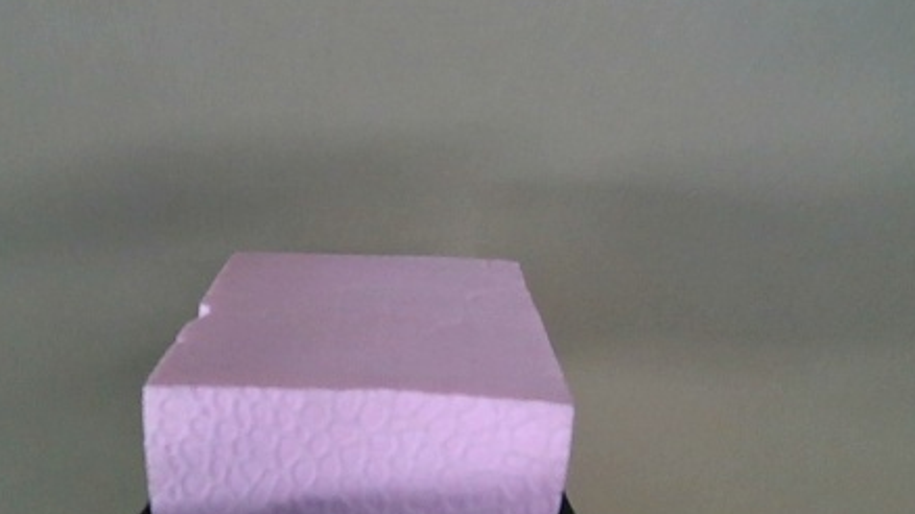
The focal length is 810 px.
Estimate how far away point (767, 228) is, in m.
0.256
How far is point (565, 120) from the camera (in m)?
0.255
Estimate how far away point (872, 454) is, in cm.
26.7
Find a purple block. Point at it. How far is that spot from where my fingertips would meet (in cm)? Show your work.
Where the fingertips would meet: at (366, 471), depth ≈ 16.4 cm
Purple block: at (358, 418), depth ≈ 11.1 cm
Ahead = object depth - fingertip depth = 11.1 - 16.4 = -5.3 cm
Right of the fingertips ≈ 0.2 cm
Down from the fingertips ≈ -2.7 cm
Distance = √(ahead² + right² + down²) = √((-5.3)² + 0.2² + (-2.7)²) = 6.0 cm
